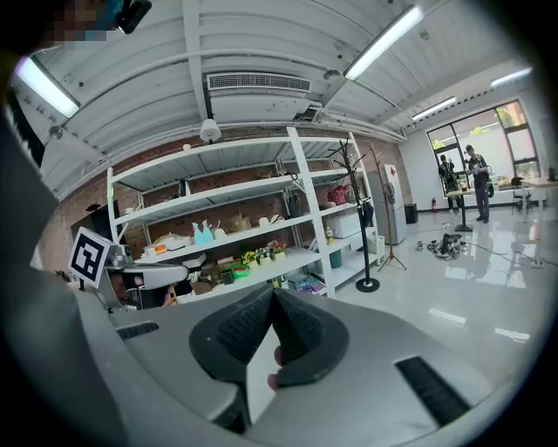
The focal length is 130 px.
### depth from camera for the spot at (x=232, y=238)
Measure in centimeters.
~106.0 cm

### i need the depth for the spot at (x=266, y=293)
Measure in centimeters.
~9.7 cm

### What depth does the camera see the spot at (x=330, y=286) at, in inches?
~53.1 in

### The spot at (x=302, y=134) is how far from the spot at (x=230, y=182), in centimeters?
~148.7 cm

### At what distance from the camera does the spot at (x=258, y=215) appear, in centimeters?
~179.4 cm

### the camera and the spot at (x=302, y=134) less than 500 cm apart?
yep

